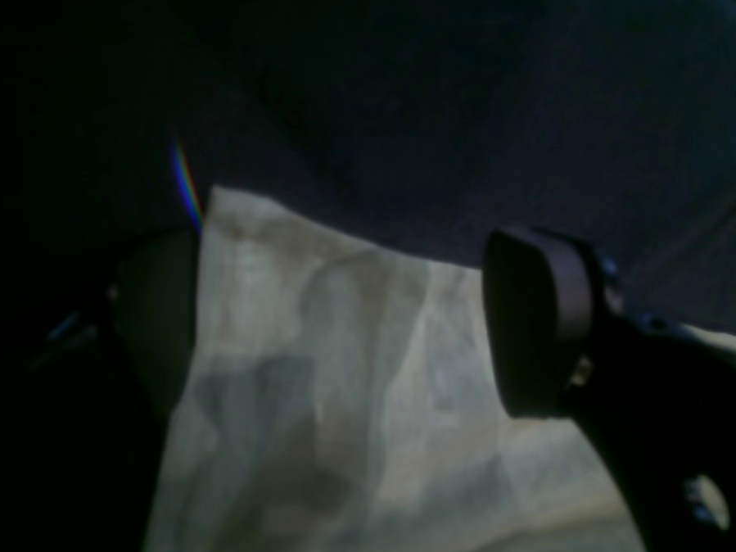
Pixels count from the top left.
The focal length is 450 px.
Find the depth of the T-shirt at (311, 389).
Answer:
13.6 centimetres.
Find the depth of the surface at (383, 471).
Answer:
14.5 centimetres.
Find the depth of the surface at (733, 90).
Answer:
20.2 centimetres.
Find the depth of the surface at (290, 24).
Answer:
12.9 centimetres.
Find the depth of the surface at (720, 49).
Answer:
19.8 centimetres.
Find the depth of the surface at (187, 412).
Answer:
12.3 centimetres.
